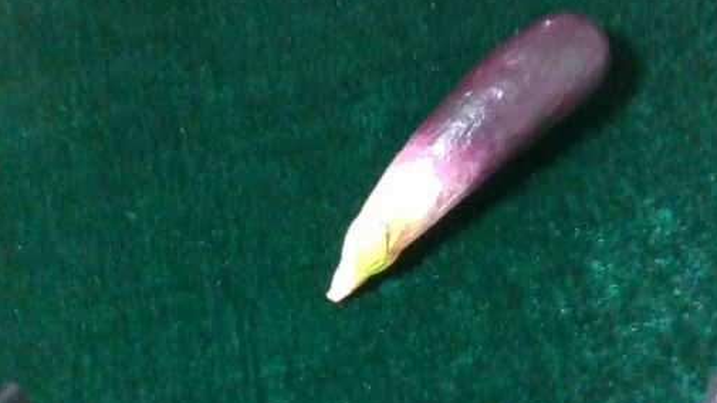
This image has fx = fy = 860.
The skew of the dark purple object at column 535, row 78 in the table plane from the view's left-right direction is 41 deg.
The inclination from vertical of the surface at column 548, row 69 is 75 deg.
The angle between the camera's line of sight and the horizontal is 77 deg.
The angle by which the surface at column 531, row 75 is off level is 8 deg.
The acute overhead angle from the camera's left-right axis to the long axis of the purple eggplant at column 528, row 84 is 39 deg.
